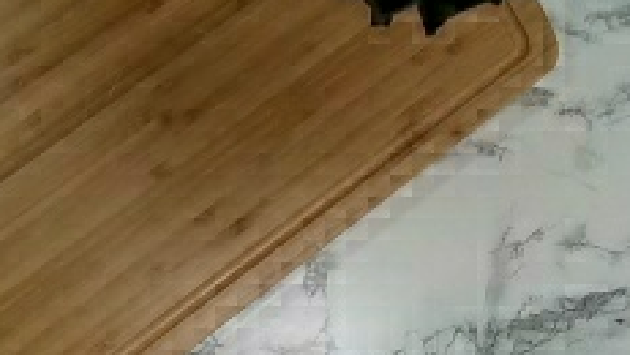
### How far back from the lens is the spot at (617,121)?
Close to 49.8 centimeters.

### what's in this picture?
a wooden board with a groove near its edge lies on a white and grey marble-patterned surface, with a bit of something black at the top.

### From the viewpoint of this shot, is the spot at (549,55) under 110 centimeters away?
yes

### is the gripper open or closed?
can't tell from this view

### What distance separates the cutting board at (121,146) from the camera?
46.1 centimeters from the camera.

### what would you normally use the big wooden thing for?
it's normally used for chopping and slicing food on.

